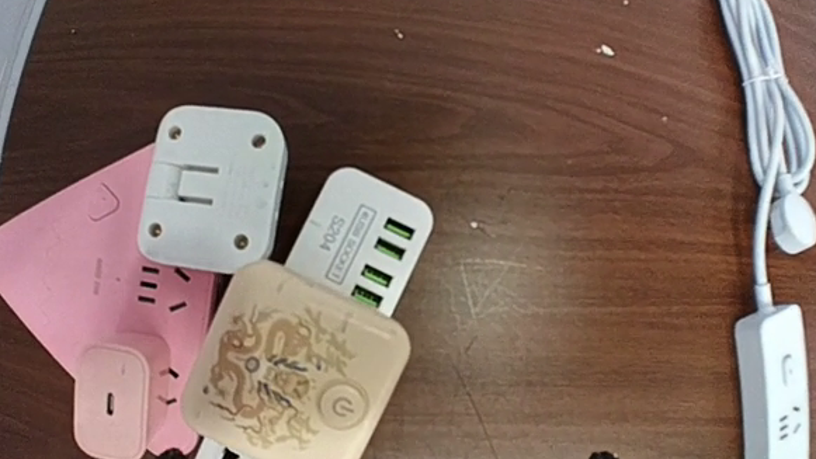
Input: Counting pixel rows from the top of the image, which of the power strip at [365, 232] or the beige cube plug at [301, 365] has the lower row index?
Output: the power strip
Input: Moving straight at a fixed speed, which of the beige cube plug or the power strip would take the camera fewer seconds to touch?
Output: the beige cube plug
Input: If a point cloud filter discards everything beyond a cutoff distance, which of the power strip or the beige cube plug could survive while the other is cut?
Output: the beige cube plug
